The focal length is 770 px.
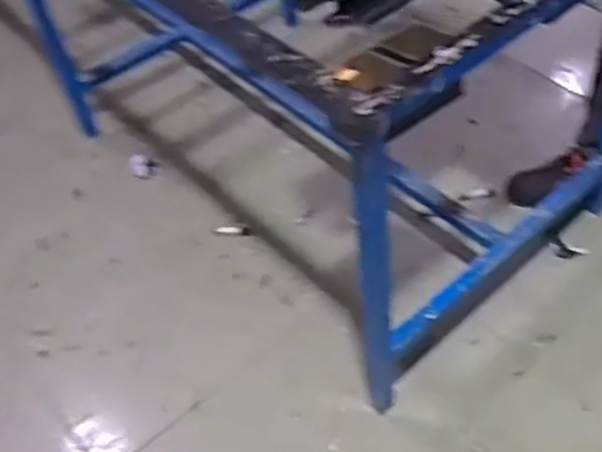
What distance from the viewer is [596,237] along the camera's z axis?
1836 mm

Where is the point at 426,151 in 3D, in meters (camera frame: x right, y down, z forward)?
(0.372, -0.221, 2.236)

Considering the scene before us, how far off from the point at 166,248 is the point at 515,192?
1.007m

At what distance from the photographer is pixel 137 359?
6.059ft

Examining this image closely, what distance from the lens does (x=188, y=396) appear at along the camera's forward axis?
1764 mm

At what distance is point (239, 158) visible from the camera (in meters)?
2.290

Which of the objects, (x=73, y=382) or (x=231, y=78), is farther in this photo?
(x=231, y=78)

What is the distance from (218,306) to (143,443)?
1.195ft

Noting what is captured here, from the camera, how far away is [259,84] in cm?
244.7

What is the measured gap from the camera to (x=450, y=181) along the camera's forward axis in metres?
2.267

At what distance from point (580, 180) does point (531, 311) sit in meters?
0.323

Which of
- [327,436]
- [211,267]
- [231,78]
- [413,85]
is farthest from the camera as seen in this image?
[231,78]

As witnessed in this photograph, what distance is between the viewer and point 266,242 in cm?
200.7

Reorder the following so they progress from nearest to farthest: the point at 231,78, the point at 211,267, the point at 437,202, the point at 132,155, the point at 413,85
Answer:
the point at 413,85, the point at 437,202, the point at 211,267, the point at 132,155, the point at 231,78

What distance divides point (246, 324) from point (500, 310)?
59.8cm

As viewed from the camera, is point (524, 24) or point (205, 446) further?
point (205, 446)

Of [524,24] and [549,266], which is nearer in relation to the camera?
[524,24]

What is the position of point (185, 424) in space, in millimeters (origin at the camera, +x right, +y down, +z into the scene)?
(-246, 425, 1709)

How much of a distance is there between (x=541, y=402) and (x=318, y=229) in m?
0.744

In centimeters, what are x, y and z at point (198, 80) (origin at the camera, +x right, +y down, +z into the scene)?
(-34.8, -50.3, 265.3)

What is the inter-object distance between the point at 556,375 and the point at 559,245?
35.7 cm

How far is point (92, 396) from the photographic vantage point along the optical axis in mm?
1770

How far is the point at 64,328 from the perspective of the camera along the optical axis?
1.918 m
